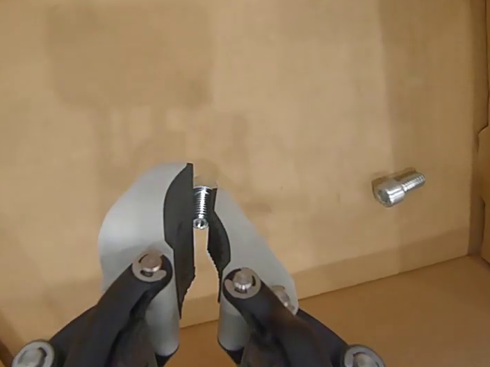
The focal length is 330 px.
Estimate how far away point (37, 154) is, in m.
0.16
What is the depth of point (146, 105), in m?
0.15
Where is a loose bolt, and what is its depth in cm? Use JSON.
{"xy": [397, 187], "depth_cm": 15.3}
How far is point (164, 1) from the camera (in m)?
0.13
